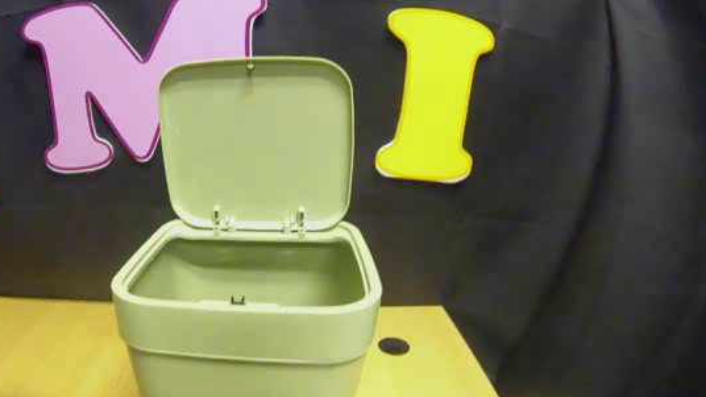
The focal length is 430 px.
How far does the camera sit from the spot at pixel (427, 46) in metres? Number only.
0.556
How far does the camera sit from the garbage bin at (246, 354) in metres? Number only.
0.245
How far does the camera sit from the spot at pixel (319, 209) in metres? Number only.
0.423
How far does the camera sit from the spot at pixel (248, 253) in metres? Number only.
0.429
